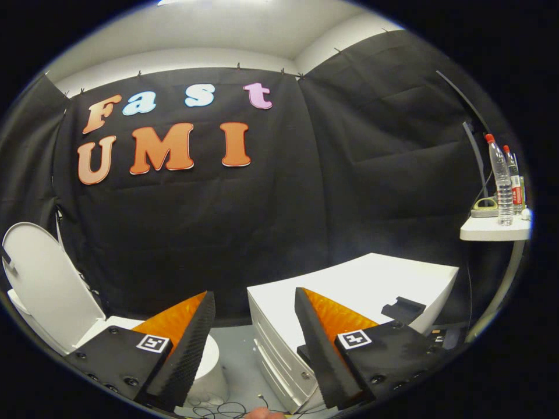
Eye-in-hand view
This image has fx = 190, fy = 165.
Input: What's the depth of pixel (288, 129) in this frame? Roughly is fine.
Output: The depth is 1.27 metres.
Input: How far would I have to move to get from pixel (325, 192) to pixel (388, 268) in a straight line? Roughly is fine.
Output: I'd say 0.86 metres.
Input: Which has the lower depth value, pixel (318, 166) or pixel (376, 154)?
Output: pixel (376, 154)
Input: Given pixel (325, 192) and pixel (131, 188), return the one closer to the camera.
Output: Pixel (131, 188), by the look of it.
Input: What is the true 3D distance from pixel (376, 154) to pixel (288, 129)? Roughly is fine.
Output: Around 0.67 metres.
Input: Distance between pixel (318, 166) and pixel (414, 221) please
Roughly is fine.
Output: Just about 0.82 metres.
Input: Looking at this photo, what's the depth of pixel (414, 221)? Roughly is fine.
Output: That's 0.81 metres.
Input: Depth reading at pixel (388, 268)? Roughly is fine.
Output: That's 0.63 metres.
